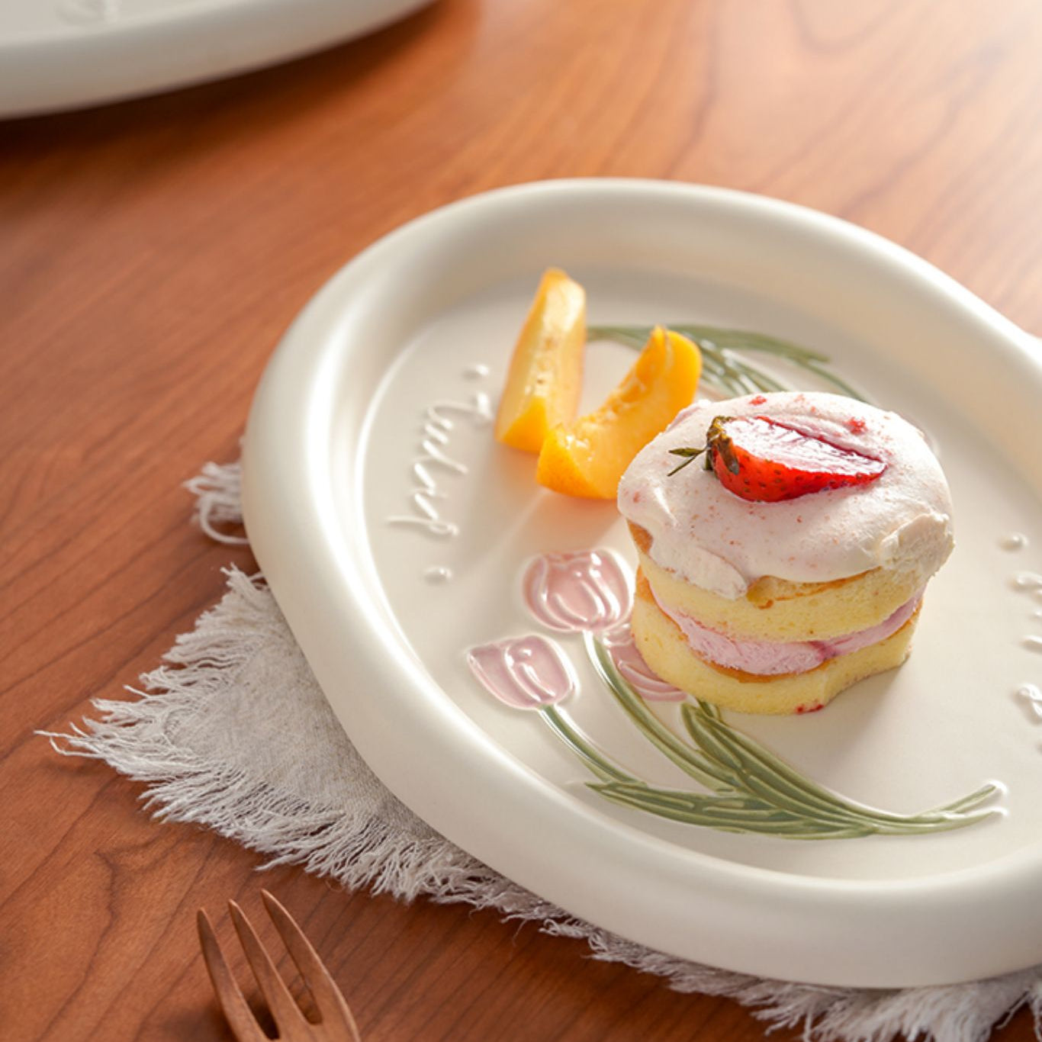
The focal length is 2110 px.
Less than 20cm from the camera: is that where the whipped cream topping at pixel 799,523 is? No.
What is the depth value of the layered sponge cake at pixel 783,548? About 40.9cm.
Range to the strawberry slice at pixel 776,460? It's about 41.5cm away.
